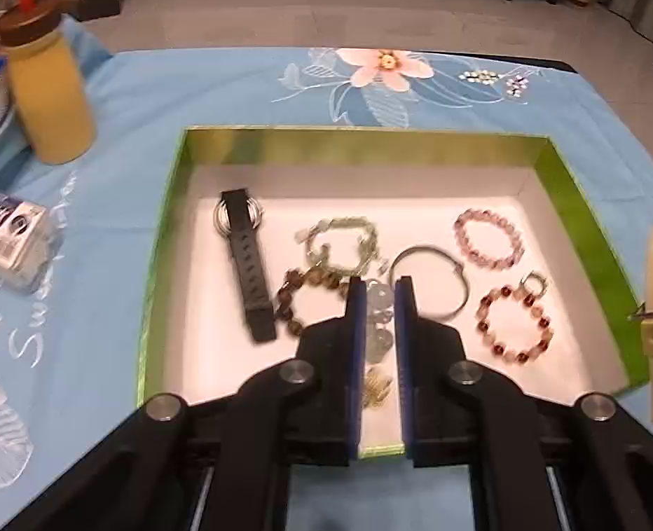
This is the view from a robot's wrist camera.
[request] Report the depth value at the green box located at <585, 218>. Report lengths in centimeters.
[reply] Approximately 26.0 cm.
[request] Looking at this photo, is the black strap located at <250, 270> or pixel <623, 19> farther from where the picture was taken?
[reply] Pixel <623, 19>.
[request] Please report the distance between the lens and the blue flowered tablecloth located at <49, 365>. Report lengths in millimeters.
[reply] Around 242 mm.
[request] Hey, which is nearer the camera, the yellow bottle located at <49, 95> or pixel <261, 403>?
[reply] Looks like pixel <261, 403>.
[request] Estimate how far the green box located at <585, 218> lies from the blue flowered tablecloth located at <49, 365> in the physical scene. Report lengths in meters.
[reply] Approximately 0.380 m.
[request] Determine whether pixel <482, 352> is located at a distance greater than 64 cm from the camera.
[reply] no
